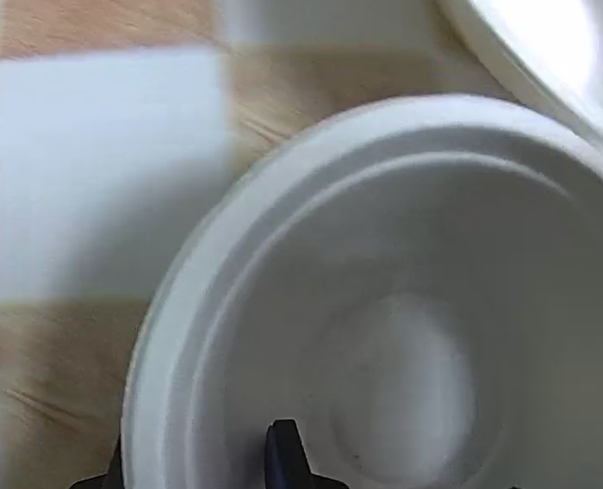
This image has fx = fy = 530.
[request] Find the depth of the orange-and-white checkered tablecloth @ 102,165. Give it in cm. Answer in a sentence. If it isn't there, say "NOT_FOUND".
[reply] I'd say 12.1 cm.
[request] If I'm looking through this camera, how far away is the white bowl @ 419,353? Give it in cm. Answer in a sentence. If it isn't there, say "NOT_FOUND".
[reply] It's roughly 12.4 cm from the lens.
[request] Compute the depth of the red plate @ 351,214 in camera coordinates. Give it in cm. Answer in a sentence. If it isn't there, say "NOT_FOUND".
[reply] NOT_FOUND
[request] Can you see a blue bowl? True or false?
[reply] False.
[request] Range to point 19,67? Give it in cm. Answer in a sentence.
[reply] I'd estimate 11.9 cm.
[request] Between point 488,157 and point 391,303, which is at greater depth? Answer in a sentence.
[reply] Point 391,303 lies farther out.
